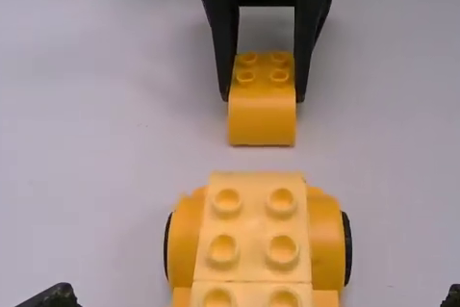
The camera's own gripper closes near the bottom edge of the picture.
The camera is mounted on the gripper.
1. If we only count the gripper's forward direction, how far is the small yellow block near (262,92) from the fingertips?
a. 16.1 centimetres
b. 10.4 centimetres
b
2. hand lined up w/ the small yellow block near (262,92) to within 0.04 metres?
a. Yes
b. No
a
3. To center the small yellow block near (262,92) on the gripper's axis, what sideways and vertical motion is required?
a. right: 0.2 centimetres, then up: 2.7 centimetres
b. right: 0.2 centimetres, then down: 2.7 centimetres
a
